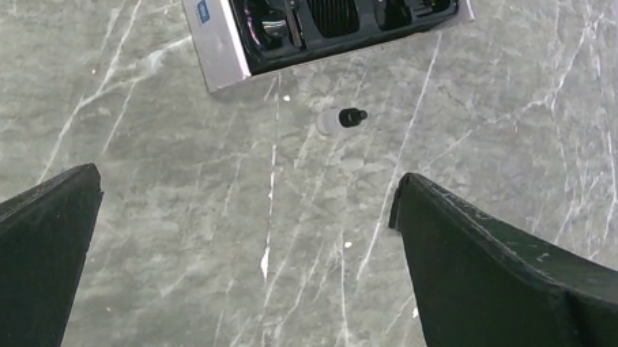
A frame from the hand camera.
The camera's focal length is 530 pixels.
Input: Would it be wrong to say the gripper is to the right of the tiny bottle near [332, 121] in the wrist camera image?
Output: yes
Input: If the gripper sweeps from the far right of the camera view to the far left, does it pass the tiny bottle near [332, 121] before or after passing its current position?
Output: before
